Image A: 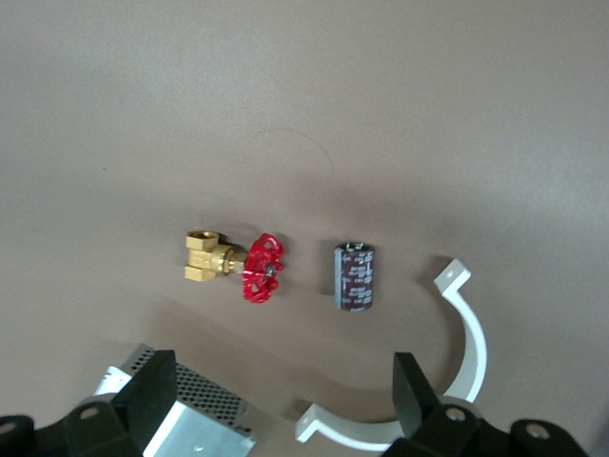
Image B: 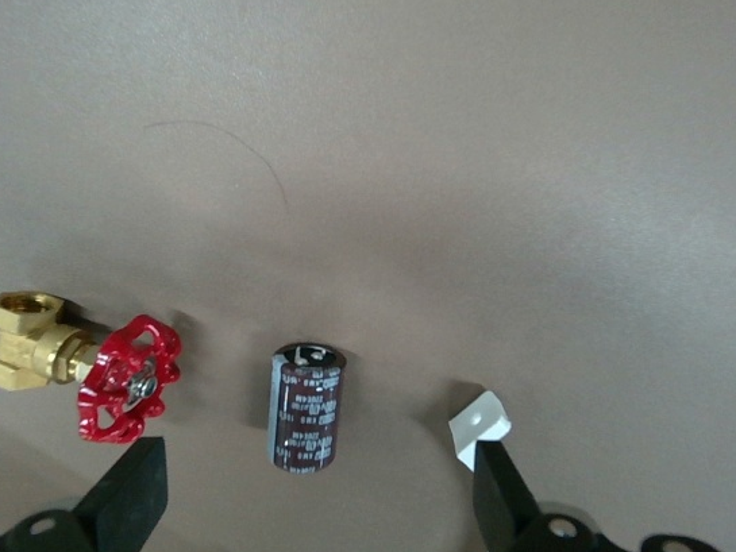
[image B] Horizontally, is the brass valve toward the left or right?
Left.

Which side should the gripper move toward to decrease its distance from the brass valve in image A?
Left.

